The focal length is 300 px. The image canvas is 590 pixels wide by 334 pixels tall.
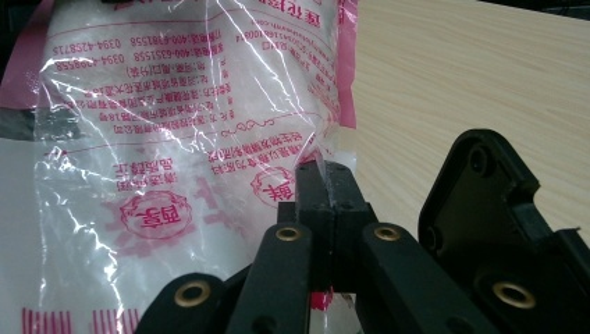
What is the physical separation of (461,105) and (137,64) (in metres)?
0.31

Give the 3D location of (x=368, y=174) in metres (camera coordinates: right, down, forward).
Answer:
(0.071, 0.008, 0.291)

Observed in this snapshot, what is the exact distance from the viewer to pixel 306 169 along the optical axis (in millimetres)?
123

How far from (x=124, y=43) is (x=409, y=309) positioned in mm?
189

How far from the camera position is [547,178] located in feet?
0.81

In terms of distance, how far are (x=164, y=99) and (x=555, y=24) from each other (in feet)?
1.55

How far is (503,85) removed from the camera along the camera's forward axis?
12.92 inches

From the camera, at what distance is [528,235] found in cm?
6.5

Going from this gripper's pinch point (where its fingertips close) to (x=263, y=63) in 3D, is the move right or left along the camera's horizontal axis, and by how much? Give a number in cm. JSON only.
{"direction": "left", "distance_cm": 2.6}

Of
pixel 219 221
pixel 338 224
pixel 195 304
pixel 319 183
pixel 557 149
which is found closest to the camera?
pixel 195 304

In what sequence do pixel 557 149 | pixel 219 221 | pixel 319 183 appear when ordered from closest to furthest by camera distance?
pixel 319 183, pixel 219 221, pixel 557 149

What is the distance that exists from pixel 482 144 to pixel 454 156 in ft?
0.04

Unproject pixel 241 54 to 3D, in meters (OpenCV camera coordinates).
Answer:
(-0.030, -0.063, 0.171)

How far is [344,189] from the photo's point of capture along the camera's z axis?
9.4 cm

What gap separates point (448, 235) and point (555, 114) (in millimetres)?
285

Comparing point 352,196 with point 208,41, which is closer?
point 352,196

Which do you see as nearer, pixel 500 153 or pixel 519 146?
pixel 500 153

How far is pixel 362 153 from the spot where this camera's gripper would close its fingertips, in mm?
208

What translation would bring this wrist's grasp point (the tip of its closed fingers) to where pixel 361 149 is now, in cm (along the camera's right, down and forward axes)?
(6.0, -2.4, 20.3)

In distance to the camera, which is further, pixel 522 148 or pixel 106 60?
pixel 522 148

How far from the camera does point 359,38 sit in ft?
1.53

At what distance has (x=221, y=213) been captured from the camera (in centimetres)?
16.8

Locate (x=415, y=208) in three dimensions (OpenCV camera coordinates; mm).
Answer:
(103, 35, 256)

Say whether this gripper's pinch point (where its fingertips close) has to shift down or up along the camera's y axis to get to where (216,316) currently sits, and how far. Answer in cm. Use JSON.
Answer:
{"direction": "down", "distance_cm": 2.1}

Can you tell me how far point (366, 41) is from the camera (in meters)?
0.46

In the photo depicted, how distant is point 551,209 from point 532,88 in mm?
153

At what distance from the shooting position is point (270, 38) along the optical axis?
0.17 metres
